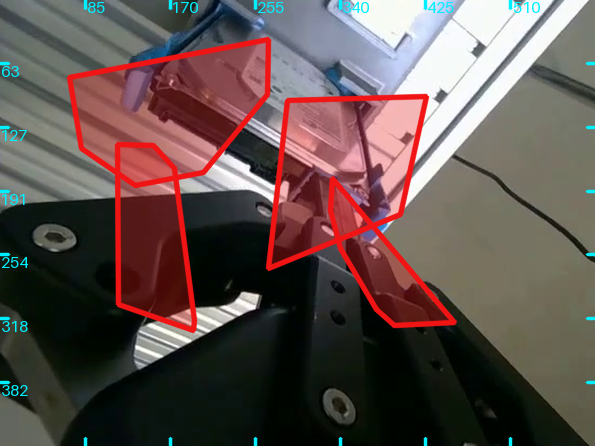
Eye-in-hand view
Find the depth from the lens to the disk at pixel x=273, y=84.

21.1 cm

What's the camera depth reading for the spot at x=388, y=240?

138.3 cm

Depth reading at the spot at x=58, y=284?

6.6 cm

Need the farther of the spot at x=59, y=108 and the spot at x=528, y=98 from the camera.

the spot at x=528, y=98

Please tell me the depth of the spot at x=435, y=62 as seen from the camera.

30.5 cm

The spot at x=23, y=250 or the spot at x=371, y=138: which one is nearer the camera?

the spot at x=23, y=250

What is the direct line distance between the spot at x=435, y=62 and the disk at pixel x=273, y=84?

15.5 cm

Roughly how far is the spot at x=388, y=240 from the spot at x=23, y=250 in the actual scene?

135.9 cm

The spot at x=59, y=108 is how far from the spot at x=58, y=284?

31.9 cm

